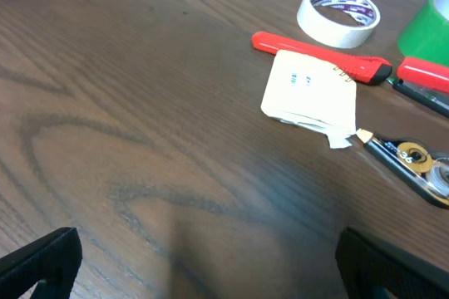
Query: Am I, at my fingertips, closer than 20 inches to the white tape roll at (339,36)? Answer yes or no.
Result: Yes
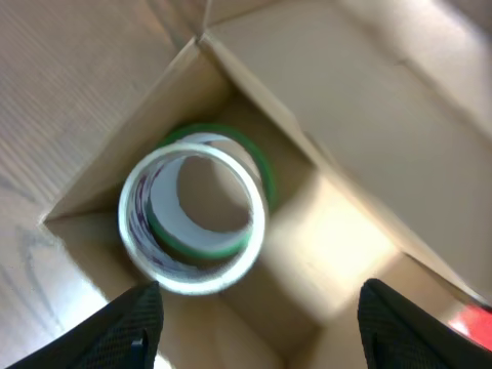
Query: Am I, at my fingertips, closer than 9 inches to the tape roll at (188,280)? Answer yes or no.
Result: Yes
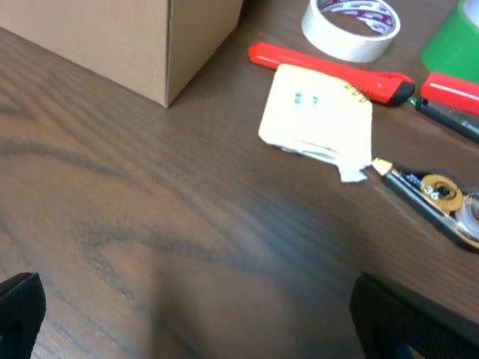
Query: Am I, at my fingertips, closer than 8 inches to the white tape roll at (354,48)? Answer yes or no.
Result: No
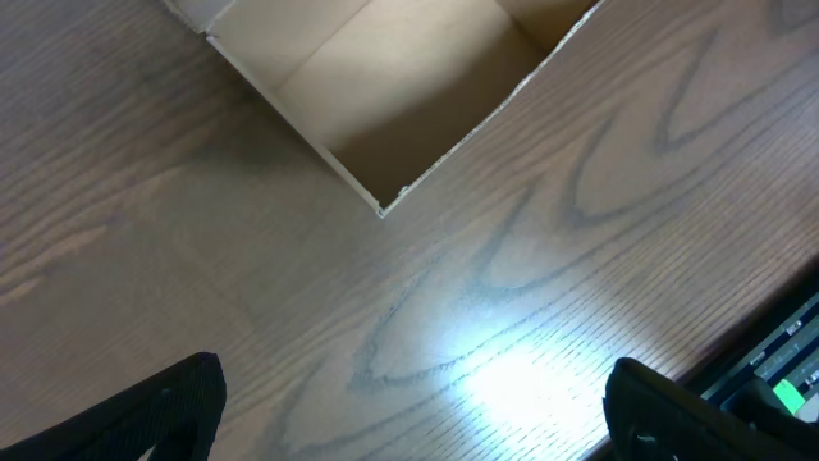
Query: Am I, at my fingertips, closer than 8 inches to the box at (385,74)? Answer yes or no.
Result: No
